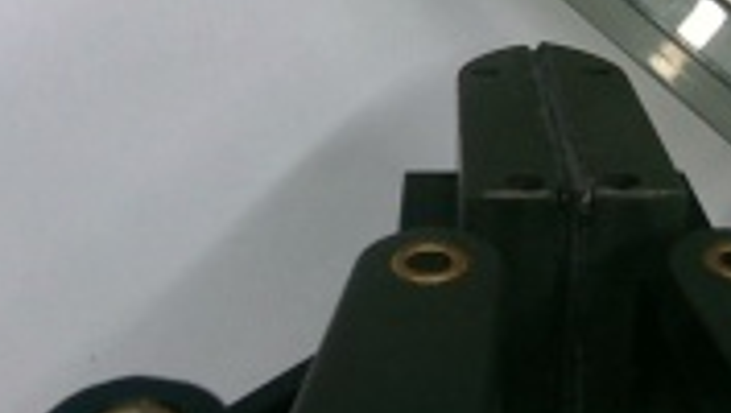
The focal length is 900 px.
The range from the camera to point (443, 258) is 0.080 meters.
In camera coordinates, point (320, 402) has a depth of 0.063 meters.
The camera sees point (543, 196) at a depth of 0.083 meters.
